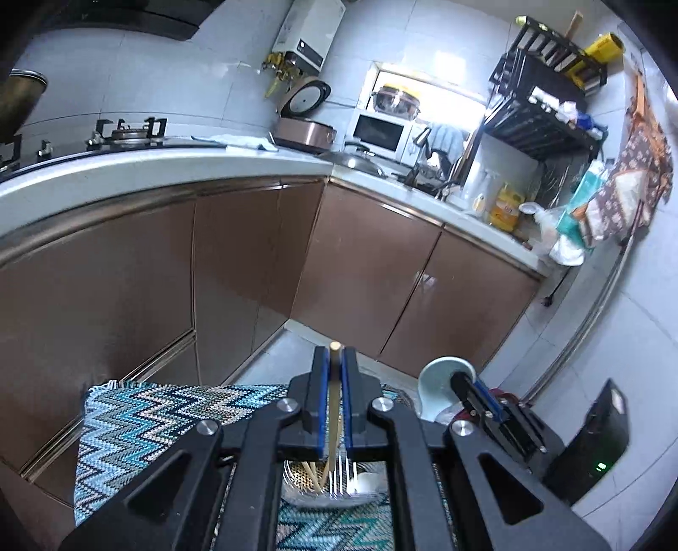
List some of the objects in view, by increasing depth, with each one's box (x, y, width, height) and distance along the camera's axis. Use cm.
- metal wok lid: [319, 151, 66, 27]; 93.2 cm
- yellow oil bottle: [489, 183, 36, 50]; 110.3 cm
- rice cooker: [272, 76, 64, 78]; 113.1 cm
- white microwave: [345, 109, 81, 58]; 121.6 cm

